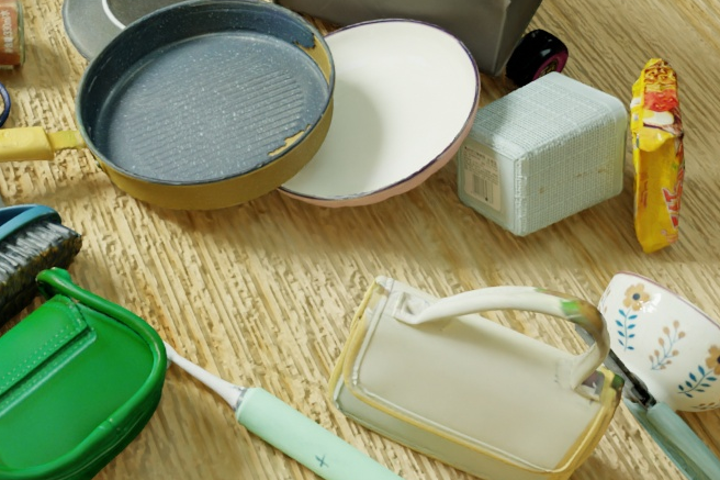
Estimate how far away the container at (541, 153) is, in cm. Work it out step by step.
Edges: (457, 155), (625, 155)
Actual size ≈ 13.4 cm
Size in pixels = 625 − 457 = 168 px
Focal length ≈ 1010 px
Distance from the camera = focal length × actual size / size in pixels = 1010 × 13.4 / 168 = 80.6 cm
